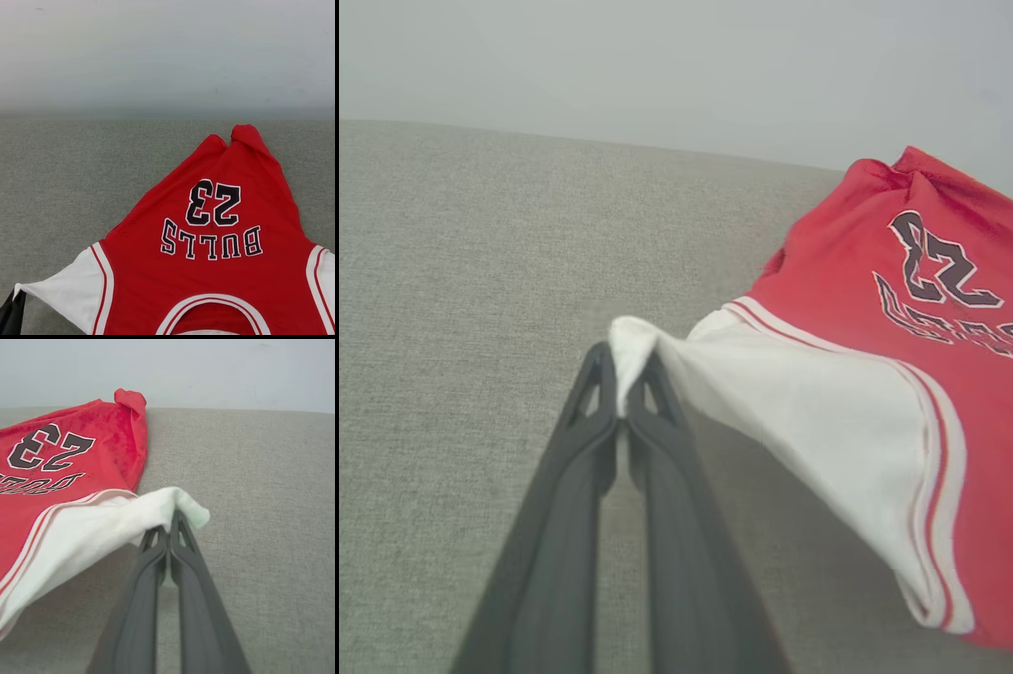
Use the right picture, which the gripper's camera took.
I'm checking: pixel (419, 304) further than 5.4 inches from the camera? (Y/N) Y.
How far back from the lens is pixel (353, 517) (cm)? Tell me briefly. From where the picture was taken, pixel (353, 517) is about 17.0 centimetres away.
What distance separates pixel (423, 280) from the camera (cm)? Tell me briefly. The camera sees pixel (423, 280) at a depth of 25.4 centimetres.
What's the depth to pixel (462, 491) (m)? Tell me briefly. The camera is separated from pixel (462, 491) by 0.185 metres.
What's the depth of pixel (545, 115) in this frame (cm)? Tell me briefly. The range from the camera to pixel (545, 115) is 60.8 centimetres.
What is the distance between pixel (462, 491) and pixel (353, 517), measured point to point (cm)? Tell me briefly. The vector from pixel (462, 491) to pixel (353, 517) has a length of 4.2 centimetres.
